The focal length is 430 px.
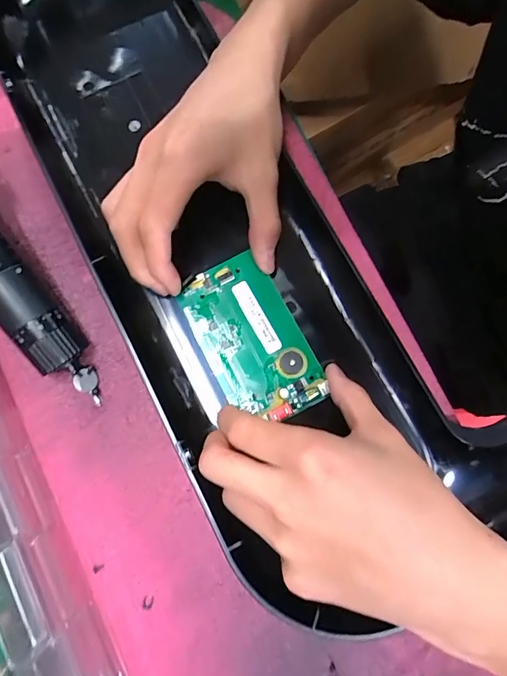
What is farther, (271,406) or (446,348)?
(446,348)

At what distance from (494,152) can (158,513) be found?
384mm

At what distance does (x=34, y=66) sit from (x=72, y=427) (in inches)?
10.25

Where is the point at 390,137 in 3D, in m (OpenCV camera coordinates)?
(0.251, -0.366, 0.783)

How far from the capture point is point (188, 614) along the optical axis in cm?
25.1

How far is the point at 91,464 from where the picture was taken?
0.265 meters

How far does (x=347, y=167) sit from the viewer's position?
81.4 cm

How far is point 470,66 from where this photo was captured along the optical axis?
56.4 centimetres

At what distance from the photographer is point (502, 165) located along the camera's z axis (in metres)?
0.363

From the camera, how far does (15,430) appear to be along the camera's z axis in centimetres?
27.0

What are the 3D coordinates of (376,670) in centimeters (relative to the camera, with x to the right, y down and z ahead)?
(7.1, 19.1, 24.6)

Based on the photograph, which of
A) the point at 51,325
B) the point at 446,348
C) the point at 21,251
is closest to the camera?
the point at 51,325

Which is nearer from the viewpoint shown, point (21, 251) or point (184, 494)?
point (184, 494)

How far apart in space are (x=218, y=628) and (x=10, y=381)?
0.199m

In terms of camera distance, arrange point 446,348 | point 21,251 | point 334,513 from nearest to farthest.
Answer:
point 334,513 < point 21,251 < point 446,348

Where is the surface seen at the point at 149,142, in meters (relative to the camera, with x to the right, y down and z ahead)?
(-0.057, -0.108, 0.236)

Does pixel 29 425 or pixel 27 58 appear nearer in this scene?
pixel 29 425

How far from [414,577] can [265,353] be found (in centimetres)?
14.1

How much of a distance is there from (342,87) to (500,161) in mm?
276

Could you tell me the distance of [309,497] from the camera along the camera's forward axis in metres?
0.187

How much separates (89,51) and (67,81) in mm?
31

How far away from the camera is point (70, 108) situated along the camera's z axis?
0.307m

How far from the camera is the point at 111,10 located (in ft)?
1.072
